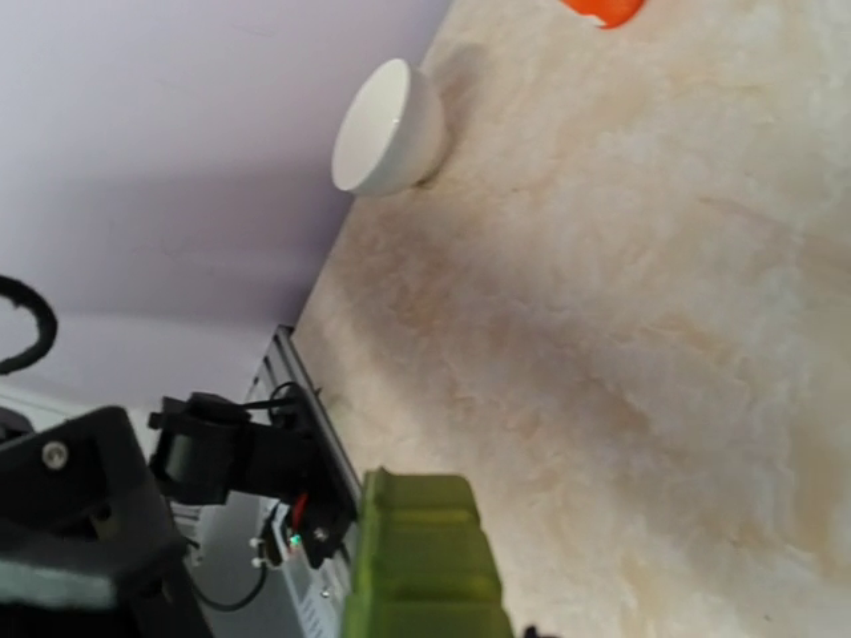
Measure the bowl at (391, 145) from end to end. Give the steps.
Real span ~ 10.6 cm
Edge pixels: (366, 194), (424, 76)
Apparent span = sqrt((424 - 366)**2 + (194 - 76)**2) = 131 px
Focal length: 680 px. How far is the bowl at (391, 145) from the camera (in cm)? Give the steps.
Depth = focal length * real span / apparent span = 680 * 10.6 / 131 = 55.0 cm
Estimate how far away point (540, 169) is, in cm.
44.8
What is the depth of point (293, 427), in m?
0.646
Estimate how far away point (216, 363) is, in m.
0.784
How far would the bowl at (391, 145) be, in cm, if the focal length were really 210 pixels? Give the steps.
Depth = focal length * real span / apparent span = 210 * 10.6 / 131 = 17.0 cm
